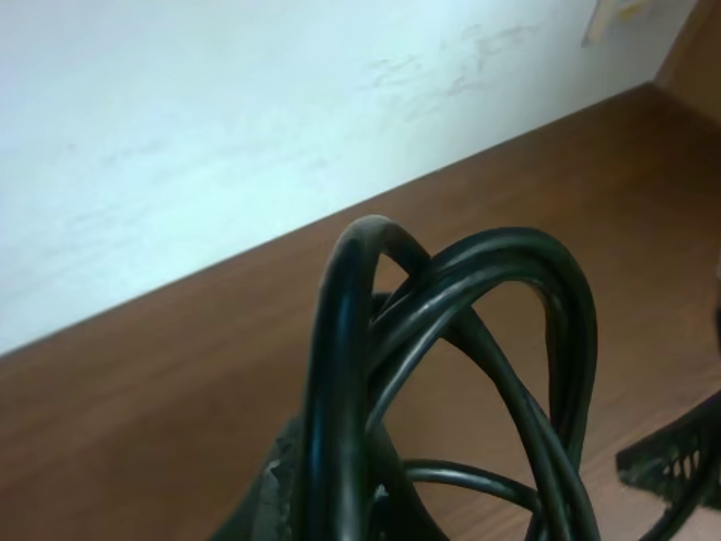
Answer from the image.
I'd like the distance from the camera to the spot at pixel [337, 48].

489mm

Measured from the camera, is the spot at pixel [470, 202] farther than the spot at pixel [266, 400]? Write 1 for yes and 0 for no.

1

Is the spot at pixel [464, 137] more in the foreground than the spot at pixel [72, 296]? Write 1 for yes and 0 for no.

0

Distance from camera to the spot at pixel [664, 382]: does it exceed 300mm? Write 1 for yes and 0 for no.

1

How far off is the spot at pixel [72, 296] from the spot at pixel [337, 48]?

396mm

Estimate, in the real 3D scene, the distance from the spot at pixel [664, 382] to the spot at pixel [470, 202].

319mm

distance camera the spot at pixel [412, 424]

504mm

